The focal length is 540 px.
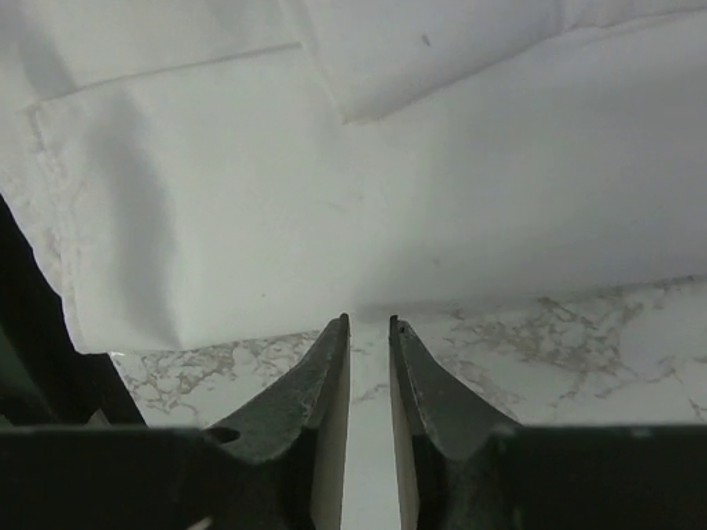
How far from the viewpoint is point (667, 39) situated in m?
0.127

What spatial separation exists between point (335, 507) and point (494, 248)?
0.292 feet

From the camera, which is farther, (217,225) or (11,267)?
(11,267)

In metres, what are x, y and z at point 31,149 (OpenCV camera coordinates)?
(-0.100, -0.036, 0.169)

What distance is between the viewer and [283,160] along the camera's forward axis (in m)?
0.161

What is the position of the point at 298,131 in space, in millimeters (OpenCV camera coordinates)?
(-16, -39, 156)

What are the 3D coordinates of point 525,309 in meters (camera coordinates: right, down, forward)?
(0.055, 0.014, 0.170)

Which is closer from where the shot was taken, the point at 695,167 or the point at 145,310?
the point at 695,167

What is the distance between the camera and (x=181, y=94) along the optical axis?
0.516 feet

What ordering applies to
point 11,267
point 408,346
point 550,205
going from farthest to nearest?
point 11,267, point 550,205, point 408,346

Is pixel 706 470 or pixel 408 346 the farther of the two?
pixel 408 346

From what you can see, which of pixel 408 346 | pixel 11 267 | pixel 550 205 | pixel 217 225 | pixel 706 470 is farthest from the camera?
pixel 11 267

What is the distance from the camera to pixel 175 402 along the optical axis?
22.0 cm

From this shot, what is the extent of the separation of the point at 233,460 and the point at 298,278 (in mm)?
135

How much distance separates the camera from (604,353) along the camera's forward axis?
17.3 centimetres

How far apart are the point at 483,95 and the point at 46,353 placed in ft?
0.650

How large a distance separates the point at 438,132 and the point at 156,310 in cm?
10.9

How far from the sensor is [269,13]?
0.471 feet

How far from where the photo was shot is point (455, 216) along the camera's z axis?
0.157 m

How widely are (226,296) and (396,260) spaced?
59 millimetres

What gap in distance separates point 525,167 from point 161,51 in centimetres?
10.8

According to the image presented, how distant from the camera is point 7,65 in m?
0.163

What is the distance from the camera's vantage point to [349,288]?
0.575 feet
